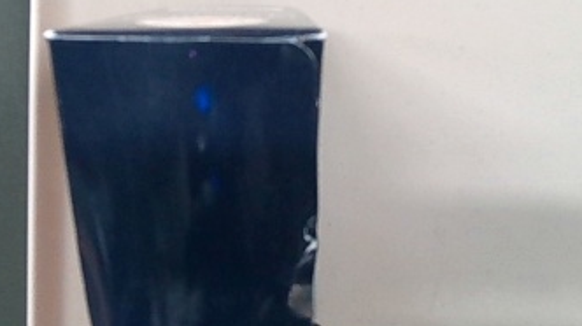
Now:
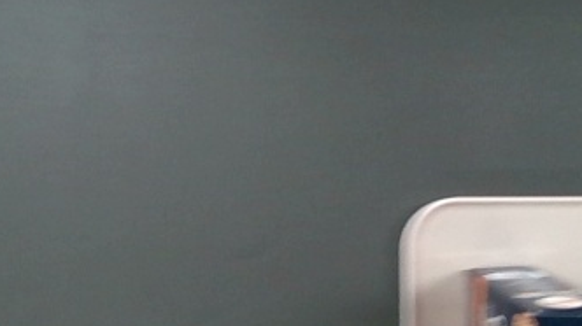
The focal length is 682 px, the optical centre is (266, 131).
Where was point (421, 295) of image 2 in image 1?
hidden
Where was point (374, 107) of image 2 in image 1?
out of view
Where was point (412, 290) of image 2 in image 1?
hidden
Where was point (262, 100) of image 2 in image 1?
out of view
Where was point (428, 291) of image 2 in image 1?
hidden
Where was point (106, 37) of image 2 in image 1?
out of view
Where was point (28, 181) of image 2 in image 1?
out of view
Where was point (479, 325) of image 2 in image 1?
hidden
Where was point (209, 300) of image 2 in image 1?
out of view
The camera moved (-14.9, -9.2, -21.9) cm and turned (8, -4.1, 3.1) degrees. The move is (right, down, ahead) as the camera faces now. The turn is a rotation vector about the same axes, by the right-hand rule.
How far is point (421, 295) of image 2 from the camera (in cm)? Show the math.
Match in image 1: hidden, so can't triangulate
Depth by eye ≈ 46.7 cm
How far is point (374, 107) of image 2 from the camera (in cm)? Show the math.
Match in image 1: out of view, so can't triangulate
Depth by eye ≈ 47.2 cm
